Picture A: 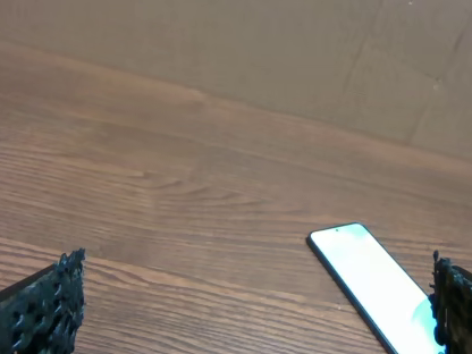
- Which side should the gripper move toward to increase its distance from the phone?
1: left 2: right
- 1: left
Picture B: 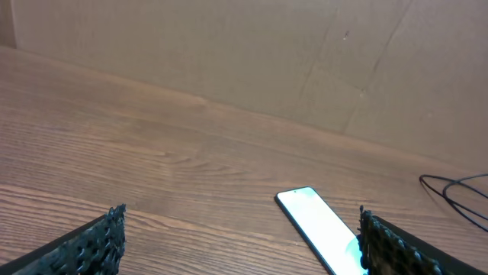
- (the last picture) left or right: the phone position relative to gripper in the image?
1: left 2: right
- 2: right
